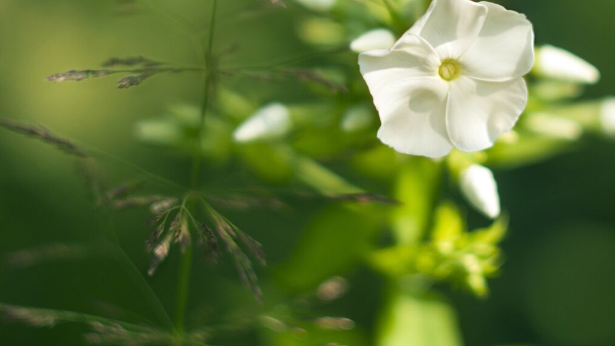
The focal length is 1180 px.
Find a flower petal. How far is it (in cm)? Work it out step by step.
Pixel: (408, 97)
Endpoints: (394, 45), (433, 158)
Span in pixels = √((433 − 394)² + (158 − 45)²) = 120 px
Physical span ≈ 1.7 cm
Depth = focal length × physical span ÷ span in pixels = 1180 × 1.7 ÷ 120 = 16.7 cm
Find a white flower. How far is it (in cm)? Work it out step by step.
Pixel: (451, 76)
Endpoints: (382, 141), (521, 13)
Span in pixels = √((521 − 382)² + (141 − 13)²) = 189 px
Physical span ≈ 2.7 cm
Depth = focal length × physical span ÷ span in pixels = 1180 × 2.7 ÷ 189 = 16.9 cm
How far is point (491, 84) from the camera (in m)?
0.169
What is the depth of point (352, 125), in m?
0.199
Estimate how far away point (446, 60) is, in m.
0.171
